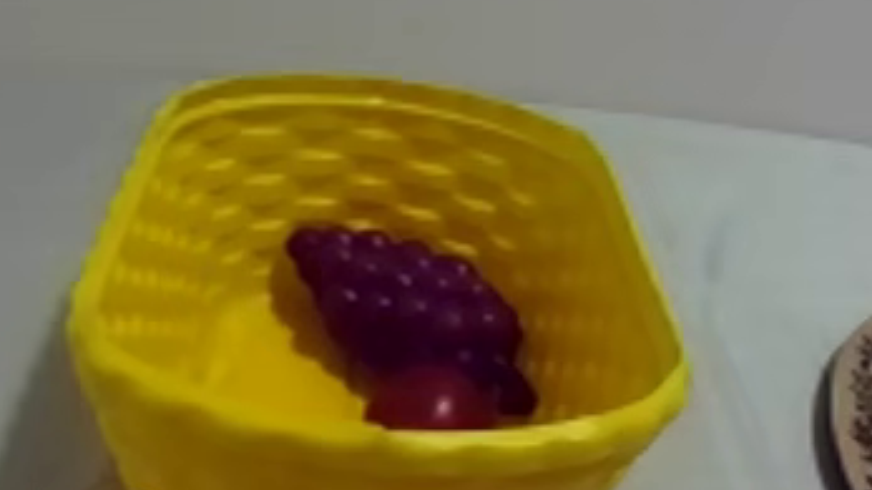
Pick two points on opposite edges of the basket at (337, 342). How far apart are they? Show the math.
Real size: about 18.2 cm
Edges: (75, 364), (669, 315)
Size in the image = sqrt((669 - 75)^2 + (364 - 315)^2) = 596 px
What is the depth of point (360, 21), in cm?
69.0
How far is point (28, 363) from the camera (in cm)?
43.4
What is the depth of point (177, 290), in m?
0.412
